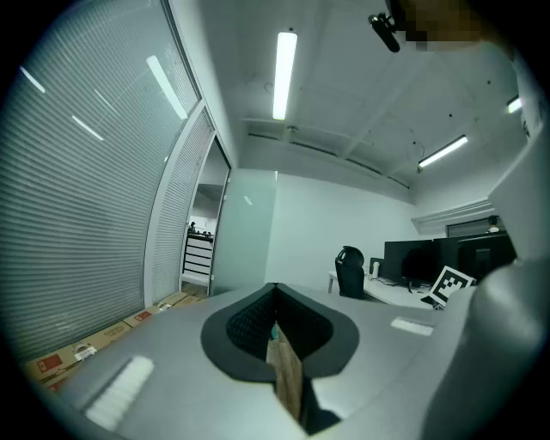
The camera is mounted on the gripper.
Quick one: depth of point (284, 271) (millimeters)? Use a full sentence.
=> Relative to the camera, point (284, 271) sits at a depth of 2276 mm.
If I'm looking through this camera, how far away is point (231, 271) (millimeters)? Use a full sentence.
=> Point (231, 271) has a depth from the camera of 2006 mm.
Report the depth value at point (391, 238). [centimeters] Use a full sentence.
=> The estimated depth of point (391, 238) from the camera is 248.4 cm.
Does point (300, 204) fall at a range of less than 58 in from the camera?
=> No.
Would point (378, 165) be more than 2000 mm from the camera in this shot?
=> Yes.
